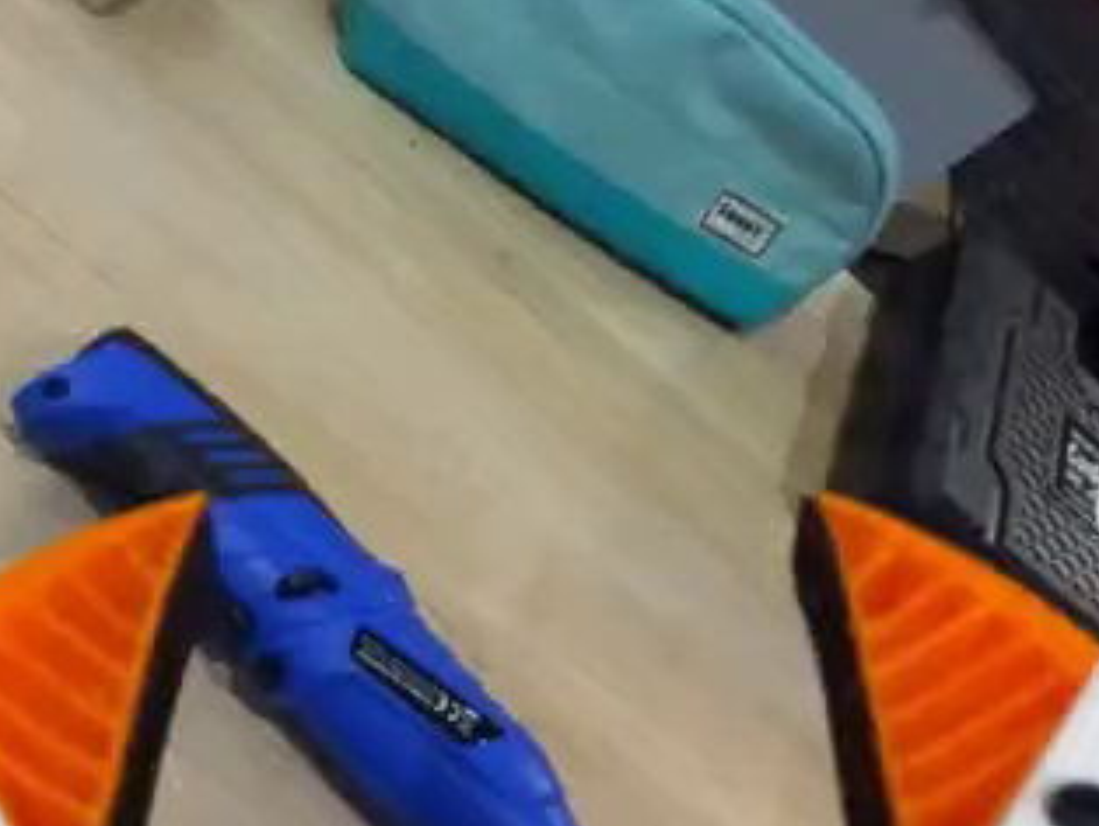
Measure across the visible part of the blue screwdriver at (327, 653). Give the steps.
True span ≈ 5.1 cm
Edges: (270, 708), (405, 581)
Span in the image = sqrt((405 - 270)^2 + (708 - 581)^2) = 185 px
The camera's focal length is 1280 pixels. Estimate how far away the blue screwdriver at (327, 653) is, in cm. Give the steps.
Depth = focal length * true span / span in the image = 1280 * 5.1 / 185 = 35.3 cm
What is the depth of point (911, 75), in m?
1.354
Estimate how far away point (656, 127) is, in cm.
47.5
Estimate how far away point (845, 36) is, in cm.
133.6
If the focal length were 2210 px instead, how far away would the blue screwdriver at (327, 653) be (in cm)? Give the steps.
Depth = focal length * true span / span in the image = 2210 * 5.1 / 185 = 60.9 cm
